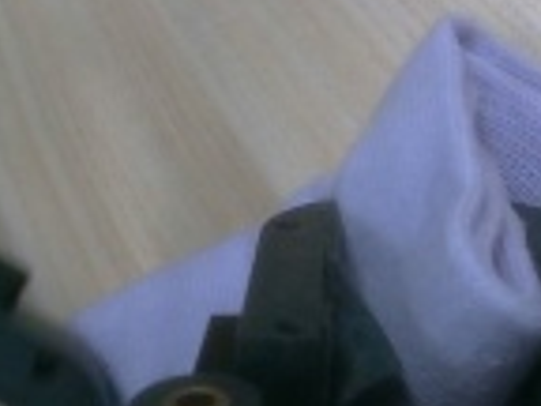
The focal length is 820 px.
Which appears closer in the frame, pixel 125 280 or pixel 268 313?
pixel 268 313

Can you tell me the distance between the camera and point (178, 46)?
6.33 inches

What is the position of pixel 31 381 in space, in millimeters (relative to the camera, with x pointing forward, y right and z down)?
(97, -27, 21)

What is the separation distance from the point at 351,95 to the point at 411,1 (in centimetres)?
1.9

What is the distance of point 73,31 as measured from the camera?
17.7 centimetres

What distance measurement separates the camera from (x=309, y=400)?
0.225ft

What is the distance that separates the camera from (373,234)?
0.289ft

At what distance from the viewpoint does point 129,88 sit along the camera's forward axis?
6.42 inches

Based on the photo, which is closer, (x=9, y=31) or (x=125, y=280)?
(x=125, y=280)

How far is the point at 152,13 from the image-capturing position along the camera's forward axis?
0.550 ft

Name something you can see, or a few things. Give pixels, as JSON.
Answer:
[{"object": "cloth", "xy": [448, 234]}]

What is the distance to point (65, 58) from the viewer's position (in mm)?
175

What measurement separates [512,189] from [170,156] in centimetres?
7.5

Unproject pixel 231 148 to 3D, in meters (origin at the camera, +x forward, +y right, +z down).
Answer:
(0.146, -0.007, -0.010)

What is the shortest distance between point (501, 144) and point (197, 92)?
2.93 inches

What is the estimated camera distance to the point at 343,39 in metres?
0.142

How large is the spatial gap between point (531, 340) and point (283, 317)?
0.073 ft
